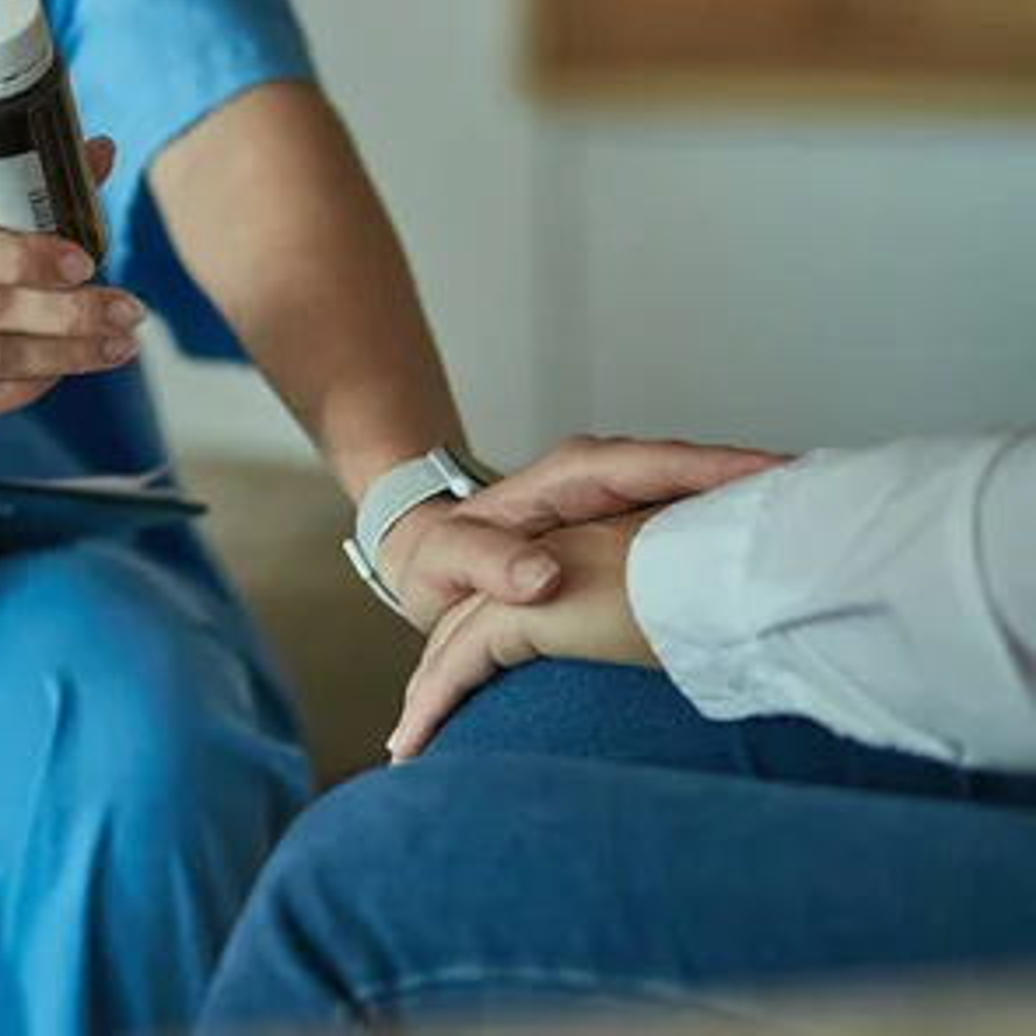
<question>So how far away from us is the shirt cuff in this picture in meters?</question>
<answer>1.4</answer>
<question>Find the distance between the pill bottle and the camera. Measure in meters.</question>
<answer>1.4</answer>
